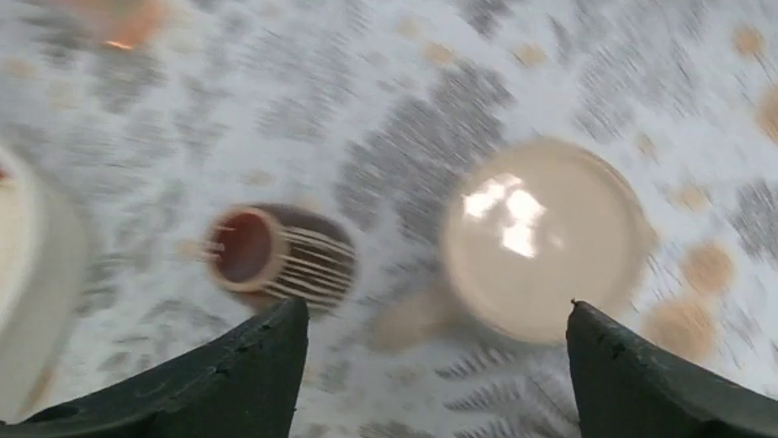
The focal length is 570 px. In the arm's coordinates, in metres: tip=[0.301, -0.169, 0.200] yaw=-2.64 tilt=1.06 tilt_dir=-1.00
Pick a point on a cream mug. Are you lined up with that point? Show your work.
Cream mug: pixel (545, 232)
Going straight down, the gripper lands at: (477, 331)
Gap right in the image ~ 0.032 m
Gap up in the image ~ 0.030 m
Image right, in the arm's axes = (cos(yaw), sin(yaw)) = (cos(-2.64), sin(-2.64)) = (-0.877, -0.481)
Image up, in the arm's axes = (-sin(yaw), cos(yaw)) = (0.481, -0.877)
Move = gap right * image right + gap up * image up = 0.032 * (-0.877, -0.481) + 0.030 * (0.481, -0.877) = (-0.014, -0.042) m
Goal = tip + move = (0.301, -0.169) + (-0.014, -0.042) = (0.287, -0.211) m
Distance to move = sqrt((-0.014)**2 + (-0.042)**2) = 0.044 m
Lined up (within 0.02 m)? 0.044 >= 0.02, so no
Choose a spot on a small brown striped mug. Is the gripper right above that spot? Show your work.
Small brown striped mug: pixel (281, 255)
Going straight down, the gripper lands at: (477, 331)
Gap right in the image ~ -0.088 m
Gap up in the image ~ 0.033 m
Image right, in the arm's axes = (cos(yaw), sin(yaw)) = (cos(-2.64), sin(-2.64)) = (-0.877, -0.481)
Image up, in the arm's axes = (-sin(yaw), cos(yaw)) = (0.481, -0.877)
Move = gap right * image right + gap up * image up = -0.088 * (-0.877, -0.481) + 0.033 * (0.481, -0.877) = (0.093, 0.013) m
Goal = tip + move = (0.301, -0.169) + (0.093, 0.013) = (0.394, -0.156) m
Distance to move = sqrt(0.093**2 + 0.013**2) = 0.094 m
Lined up (within 0.02 m)? 0.094 >= 0.02, so no
